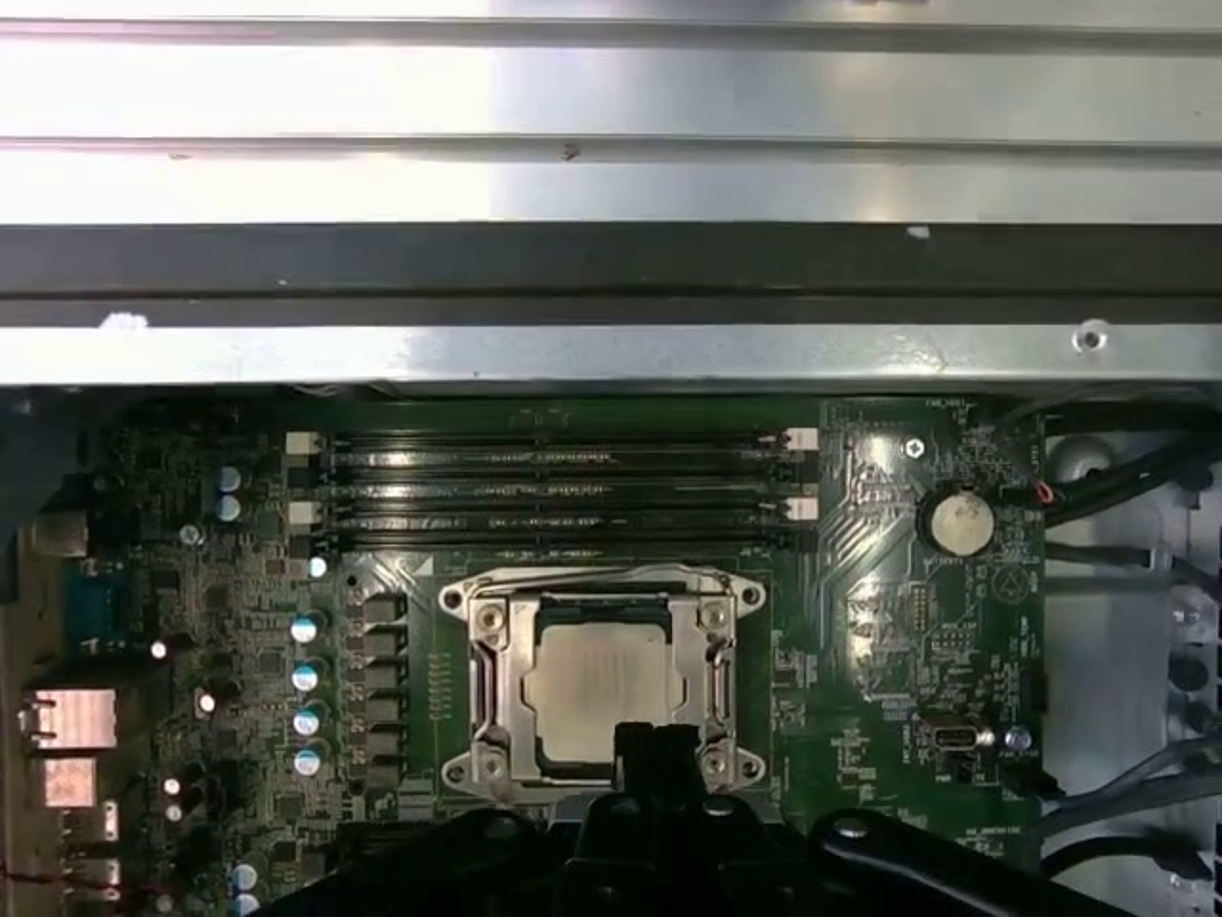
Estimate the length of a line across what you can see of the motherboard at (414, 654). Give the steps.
Real size: about 30.6 cm
Edge pixels: (52, 654), (1039, 654)
Size in the image = 1039 - 52 = 987 px
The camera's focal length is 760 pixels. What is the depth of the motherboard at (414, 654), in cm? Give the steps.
Distance = focal length * real size / size in the image = 760 * 30.6 / 987 = 23.6 cm
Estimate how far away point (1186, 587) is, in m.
0.255
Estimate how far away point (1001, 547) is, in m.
0.242
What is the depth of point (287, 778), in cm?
23.9
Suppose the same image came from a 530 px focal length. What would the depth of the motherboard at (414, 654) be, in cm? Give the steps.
Distance = focal length * real size / size in the image = 530 * 30.6 / 987 = 16.4 cm
